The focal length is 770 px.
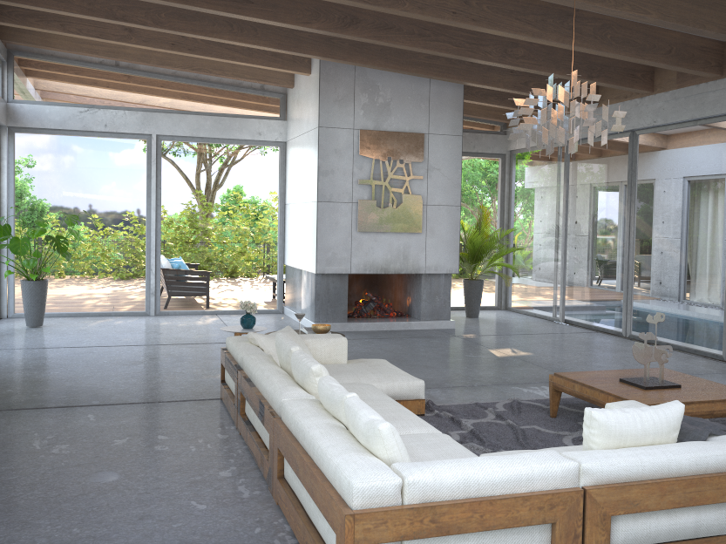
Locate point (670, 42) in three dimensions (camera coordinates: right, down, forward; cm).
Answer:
(327, -244, 806)

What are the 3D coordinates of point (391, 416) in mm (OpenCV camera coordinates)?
(171, 849, 4567)

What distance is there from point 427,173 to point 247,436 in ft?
20.5

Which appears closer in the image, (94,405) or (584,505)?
(584,505)

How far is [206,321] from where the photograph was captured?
11.1 m

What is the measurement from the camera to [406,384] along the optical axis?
5.76m

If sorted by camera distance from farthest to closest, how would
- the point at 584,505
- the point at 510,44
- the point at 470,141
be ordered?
the point at 470,141 > the point at 510,44 > the point at 584,505

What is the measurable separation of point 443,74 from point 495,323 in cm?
380

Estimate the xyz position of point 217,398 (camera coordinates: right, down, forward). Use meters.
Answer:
(-1.18, 1.03, 6.33)

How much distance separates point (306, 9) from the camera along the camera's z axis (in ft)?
26.5

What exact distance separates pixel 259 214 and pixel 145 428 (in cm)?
692

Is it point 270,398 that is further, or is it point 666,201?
point 666,201

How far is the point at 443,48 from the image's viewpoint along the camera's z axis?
856 cm

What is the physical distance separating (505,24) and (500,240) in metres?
5.18

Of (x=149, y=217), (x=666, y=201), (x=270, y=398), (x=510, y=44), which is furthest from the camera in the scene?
(x=149, y=217)

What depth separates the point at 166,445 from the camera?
16.5 ft

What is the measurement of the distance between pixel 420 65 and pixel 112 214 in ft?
16.5

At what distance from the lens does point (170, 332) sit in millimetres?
9932

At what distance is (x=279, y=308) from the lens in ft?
40.0

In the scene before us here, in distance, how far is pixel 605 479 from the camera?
3.10 m

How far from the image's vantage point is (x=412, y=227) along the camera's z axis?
1046cm

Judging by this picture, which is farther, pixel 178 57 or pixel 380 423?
pixel 178 57

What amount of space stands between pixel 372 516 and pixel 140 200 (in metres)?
9.53
